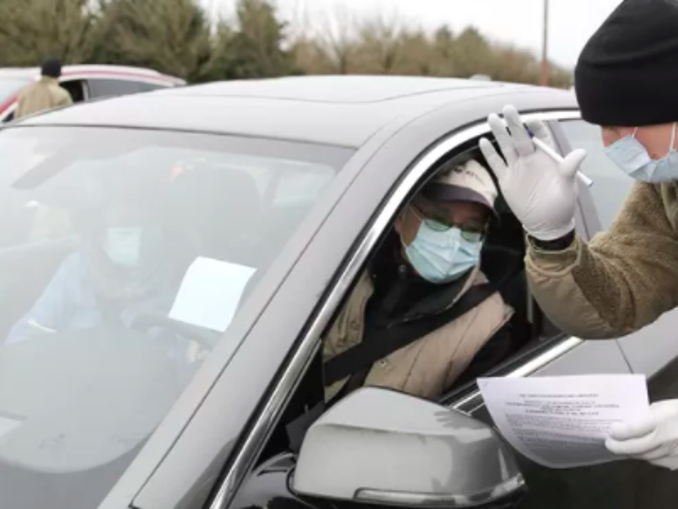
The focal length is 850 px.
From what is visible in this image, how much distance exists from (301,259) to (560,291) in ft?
1.93

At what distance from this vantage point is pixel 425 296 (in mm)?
1892

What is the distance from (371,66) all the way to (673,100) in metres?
30.9

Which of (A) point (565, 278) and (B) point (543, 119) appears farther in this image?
(B) point (543, 119)

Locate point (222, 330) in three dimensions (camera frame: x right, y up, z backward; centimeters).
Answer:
(-19, -12, -136)

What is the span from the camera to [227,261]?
148 cm

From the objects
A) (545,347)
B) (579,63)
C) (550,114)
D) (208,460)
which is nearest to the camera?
(208,460)

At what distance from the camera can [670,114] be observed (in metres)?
1.41

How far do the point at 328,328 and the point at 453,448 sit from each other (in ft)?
0.92

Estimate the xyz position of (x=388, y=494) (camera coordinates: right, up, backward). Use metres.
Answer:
(0.06, -0.31, -1.09)

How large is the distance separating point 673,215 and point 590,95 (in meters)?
0.34

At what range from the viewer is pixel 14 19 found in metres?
22.0

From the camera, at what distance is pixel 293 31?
3004 centimetres

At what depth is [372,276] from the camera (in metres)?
1.85

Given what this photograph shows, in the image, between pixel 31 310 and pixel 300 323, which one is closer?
pixel 300 323

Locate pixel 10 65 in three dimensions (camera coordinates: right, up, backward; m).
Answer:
(-8.47, 4.90, -22.34)

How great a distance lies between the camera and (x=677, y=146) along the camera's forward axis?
1.46 meters

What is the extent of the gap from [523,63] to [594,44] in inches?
1506

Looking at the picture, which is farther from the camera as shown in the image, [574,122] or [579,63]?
[574,122]

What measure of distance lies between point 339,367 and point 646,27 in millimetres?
819

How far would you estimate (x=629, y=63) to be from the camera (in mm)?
1401

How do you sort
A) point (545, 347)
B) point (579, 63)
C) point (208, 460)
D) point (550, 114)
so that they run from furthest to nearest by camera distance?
point (550, 114) > point (545, 347) > point (579, 63) > point (208, 460)

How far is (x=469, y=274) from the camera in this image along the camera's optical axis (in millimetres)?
1925
